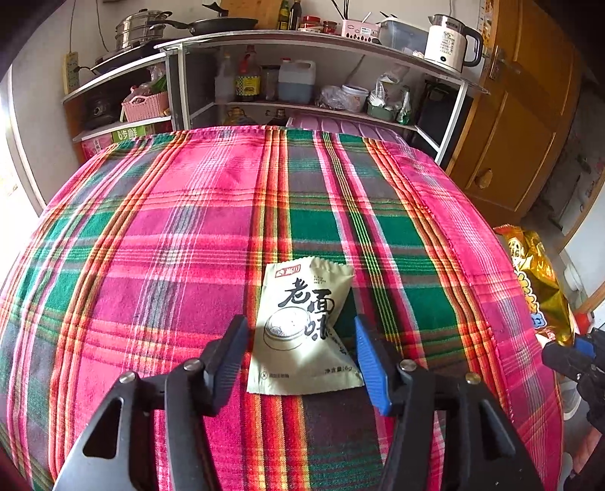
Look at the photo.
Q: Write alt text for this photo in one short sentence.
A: A robot gripper's open jaws reach toward a small cream snack packet on a colorful plaid cloth, with kitchen shelves behind.
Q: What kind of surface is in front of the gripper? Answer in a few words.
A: A pink and green plaid cloth
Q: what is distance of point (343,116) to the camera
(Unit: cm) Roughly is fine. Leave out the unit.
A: 92
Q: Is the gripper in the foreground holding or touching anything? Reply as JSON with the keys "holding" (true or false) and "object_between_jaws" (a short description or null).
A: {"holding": false, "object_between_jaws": "cream-colored snack packet with Chinese writing, lying on the cloth"}
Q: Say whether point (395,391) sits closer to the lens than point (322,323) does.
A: Yep
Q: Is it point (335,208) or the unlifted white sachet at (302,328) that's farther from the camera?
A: point (335,208)
